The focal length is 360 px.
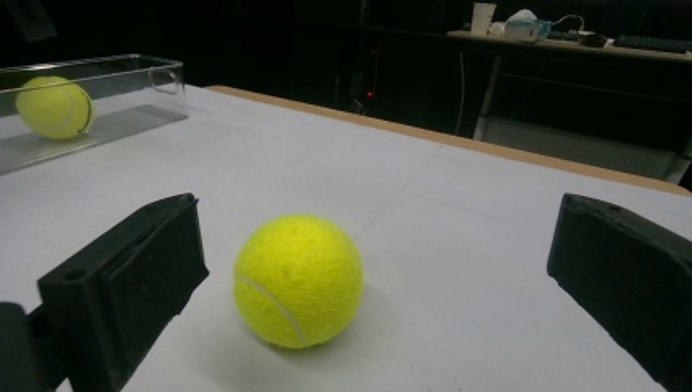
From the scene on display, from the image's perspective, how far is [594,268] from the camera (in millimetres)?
82

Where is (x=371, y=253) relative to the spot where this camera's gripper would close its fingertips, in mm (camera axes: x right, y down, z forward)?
(10, 36, 148)

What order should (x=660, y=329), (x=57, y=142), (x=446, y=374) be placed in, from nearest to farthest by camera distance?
(x=660, y=329) → (x=446, y=374) → (x=57, y=142)

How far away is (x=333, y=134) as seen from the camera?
465mm

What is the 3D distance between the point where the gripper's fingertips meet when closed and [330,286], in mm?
60

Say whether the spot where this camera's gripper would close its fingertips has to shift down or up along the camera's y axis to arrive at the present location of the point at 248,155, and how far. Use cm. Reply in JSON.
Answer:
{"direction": "up", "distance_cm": 5.1}

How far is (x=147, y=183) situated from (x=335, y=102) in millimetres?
1287

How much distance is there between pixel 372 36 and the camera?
112.0 centimetres

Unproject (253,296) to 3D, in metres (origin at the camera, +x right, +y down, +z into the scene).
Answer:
(-0.041, 0.045, 0.159)

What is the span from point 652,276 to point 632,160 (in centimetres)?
169.4

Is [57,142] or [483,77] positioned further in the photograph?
[483,77]

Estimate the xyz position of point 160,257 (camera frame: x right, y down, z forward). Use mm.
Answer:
(-37, 12, 70)

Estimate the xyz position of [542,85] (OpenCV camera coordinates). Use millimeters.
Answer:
(818, -457, 1464)

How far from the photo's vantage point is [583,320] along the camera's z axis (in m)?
0.22

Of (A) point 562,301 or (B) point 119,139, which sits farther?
(B) point 119,139

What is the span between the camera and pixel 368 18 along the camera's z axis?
159.2 cm

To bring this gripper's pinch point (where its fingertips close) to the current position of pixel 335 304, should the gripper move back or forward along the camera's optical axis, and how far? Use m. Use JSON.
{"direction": "forward", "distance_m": 0.049}

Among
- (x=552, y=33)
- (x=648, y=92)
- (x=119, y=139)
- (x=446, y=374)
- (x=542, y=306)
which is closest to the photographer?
(x=446, y=374)

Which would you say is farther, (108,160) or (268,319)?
(108,160)

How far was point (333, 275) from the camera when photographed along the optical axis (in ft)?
0.53

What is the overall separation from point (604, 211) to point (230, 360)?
0.567 ft

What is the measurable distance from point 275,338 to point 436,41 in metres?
1.07

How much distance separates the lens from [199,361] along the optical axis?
177 mm

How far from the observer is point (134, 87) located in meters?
0.41

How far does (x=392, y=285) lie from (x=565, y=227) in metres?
0.16

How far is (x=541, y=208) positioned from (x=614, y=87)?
1.41 meters

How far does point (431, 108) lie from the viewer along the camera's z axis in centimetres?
168.2
